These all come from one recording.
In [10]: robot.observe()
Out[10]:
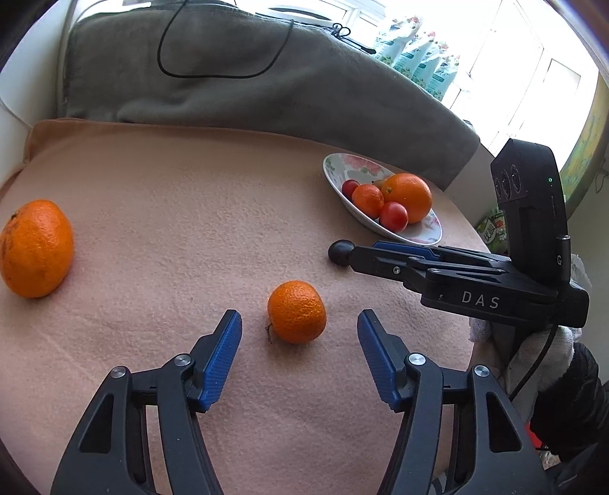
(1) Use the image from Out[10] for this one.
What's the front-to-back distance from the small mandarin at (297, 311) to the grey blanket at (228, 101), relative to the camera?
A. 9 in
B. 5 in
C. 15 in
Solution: B
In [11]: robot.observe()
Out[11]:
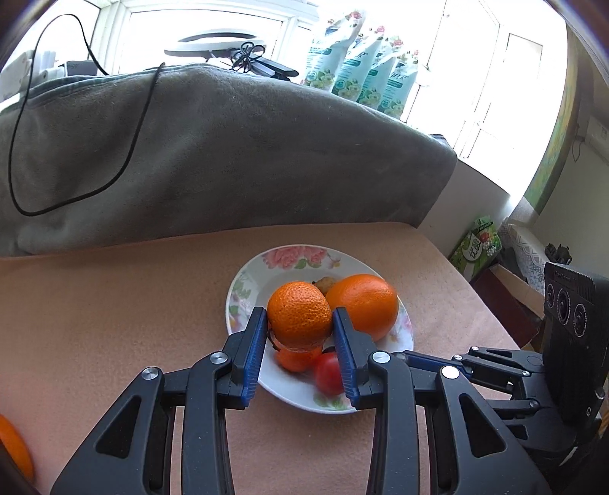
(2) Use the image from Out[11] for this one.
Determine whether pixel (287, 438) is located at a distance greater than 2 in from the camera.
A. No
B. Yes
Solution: B
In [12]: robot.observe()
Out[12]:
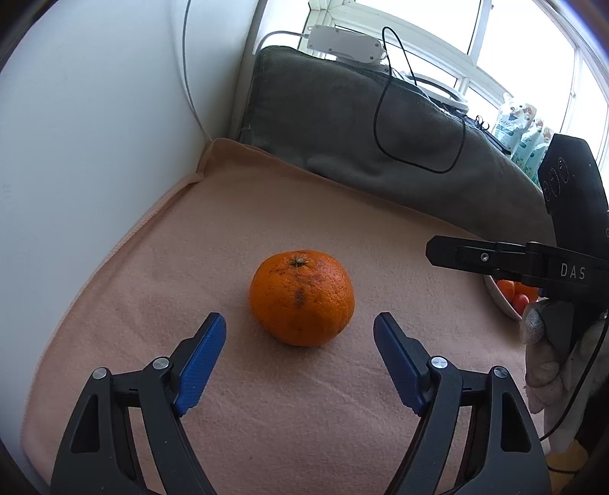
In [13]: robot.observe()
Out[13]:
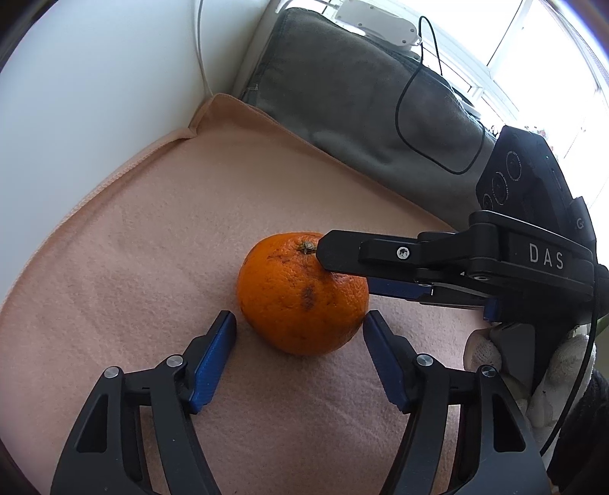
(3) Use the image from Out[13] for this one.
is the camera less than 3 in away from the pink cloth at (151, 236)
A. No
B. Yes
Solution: A
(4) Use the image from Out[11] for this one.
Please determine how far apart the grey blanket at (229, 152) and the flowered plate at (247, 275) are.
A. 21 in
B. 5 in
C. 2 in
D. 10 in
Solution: B
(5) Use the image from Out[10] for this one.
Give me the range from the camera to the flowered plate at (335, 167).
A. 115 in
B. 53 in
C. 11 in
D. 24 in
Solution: C
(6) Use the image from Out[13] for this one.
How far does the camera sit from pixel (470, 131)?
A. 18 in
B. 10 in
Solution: B
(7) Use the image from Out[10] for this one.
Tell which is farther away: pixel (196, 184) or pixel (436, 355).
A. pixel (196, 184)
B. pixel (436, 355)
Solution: A
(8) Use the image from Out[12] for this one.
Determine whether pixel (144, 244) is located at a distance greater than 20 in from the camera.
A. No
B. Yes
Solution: A
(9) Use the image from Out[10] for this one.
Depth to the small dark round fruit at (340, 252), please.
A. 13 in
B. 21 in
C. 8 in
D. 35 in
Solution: C
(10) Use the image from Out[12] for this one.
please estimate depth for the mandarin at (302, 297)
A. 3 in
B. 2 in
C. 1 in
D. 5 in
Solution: D
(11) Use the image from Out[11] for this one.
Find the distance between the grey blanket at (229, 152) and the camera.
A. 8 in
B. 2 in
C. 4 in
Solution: A
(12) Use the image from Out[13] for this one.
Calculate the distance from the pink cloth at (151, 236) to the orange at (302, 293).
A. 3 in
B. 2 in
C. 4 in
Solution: C
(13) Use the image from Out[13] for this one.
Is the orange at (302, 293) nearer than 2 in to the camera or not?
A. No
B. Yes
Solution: A
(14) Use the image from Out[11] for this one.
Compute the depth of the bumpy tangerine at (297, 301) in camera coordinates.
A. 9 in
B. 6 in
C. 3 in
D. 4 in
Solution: D
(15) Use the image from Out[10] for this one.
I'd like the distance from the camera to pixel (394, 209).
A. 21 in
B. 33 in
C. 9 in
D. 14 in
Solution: C
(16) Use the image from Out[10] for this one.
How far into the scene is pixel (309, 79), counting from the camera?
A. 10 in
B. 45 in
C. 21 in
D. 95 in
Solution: A
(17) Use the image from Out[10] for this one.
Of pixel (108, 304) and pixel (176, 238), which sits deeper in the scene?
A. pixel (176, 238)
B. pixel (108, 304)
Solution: A
